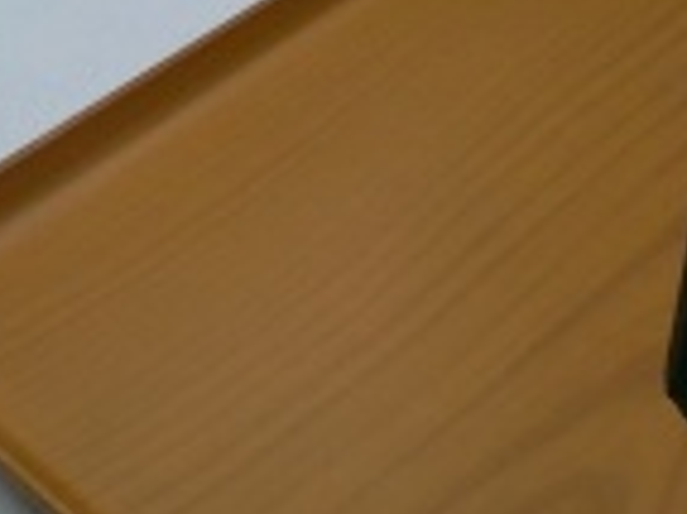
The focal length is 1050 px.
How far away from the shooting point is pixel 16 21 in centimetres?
30.5

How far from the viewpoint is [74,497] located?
0.19 m

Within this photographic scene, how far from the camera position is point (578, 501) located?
197 mm

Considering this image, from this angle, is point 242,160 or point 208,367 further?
point 242,160

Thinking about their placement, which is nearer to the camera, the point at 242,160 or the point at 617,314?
the point at 617,314

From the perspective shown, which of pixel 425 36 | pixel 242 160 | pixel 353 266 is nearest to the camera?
pixel 353 266

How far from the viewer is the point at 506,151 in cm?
26.7

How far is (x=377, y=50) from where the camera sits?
29.7 centimetres

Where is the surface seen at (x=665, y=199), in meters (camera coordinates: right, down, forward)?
(0.073, -0.014, 0.257)

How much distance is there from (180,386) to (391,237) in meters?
0.06

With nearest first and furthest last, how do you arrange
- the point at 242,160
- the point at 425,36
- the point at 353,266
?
the point at 353,266, the point at 242,160, the point at 425,36

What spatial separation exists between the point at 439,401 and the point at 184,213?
7.5 centimetres

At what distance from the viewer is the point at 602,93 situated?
286 mm

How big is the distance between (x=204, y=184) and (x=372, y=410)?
0.08m

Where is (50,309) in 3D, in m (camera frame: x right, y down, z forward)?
(-0.064, 0.011, 0.221)

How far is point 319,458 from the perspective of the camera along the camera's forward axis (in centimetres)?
20.0

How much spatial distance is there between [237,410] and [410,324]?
0.139 ft

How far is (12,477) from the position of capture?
18.4cm

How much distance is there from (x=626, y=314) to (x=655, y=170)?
50 millimetres

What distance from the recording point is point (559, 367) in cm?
21.9

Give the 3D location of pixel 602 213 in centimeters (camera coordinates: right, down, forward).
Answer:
(5.8, -1.1, 25.2)

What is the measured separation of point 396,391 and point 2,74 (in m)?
0.15

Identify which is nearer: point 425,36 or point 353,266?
point 353,266
